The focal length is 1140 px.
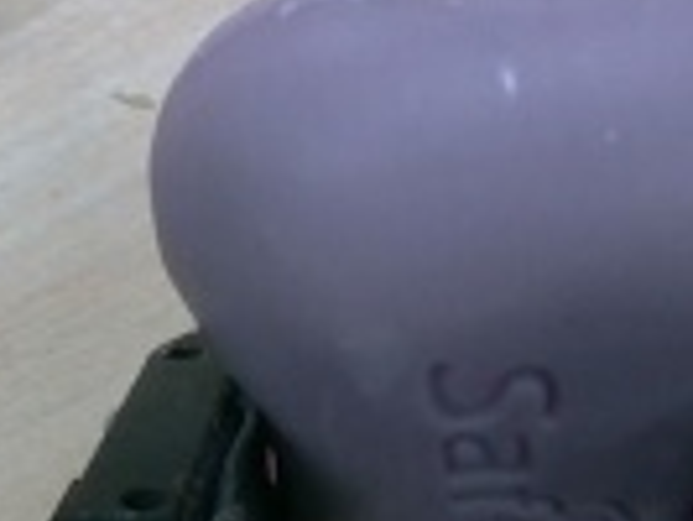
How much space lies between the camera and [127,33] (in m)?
0.172

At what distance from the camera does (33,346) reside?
17.1cm

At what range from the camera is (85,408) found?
0.171 m

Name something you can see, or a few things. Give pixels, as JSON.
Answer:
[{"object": "purple Safeguard soap bar", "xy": [523, 304]}]

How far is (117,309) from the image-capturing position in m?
0.171

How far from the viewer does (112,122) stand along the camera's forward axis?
172 mm

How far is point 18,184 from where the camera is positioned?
0.171m

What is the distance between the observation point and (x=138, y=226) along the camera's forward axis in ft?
0.563
